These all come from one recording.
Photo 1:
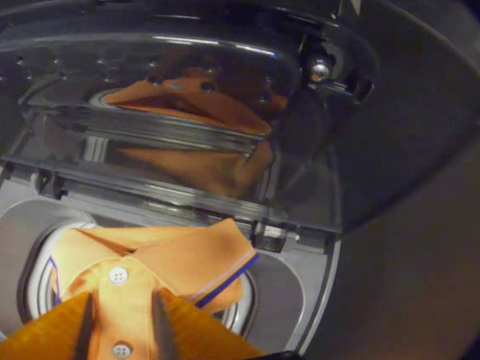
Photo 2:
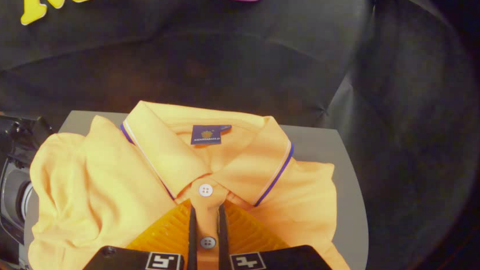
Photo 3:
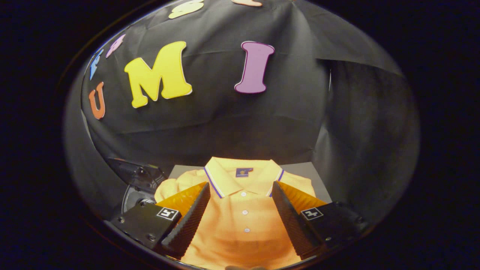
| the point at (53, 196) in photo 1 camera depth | 190 millimetres |
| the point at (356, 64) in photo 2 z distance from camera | 388 millimetres |
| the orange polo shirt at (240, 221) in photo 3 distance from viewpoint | 147 millimetres |
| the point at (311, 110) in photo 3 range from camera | 492 millimetres |
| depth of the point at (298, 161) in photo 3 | 629 millimetres |
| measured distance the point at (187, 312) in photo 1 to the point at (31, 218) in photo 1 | 189 millimetres |
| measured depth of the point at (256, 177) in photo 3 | 219 millimetres |
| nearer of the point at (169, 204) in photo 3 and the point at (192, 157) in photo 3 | the point at (169, 204) in photo 3 |
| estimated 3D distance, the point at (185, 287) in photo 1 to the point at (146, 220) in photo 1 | 99 millimetres |
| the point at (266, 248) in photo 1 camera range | 211 millimetres |
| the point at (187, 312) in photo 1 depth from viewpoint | 109 millimetres |
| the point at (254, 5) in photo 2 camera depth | 361 millimetres |
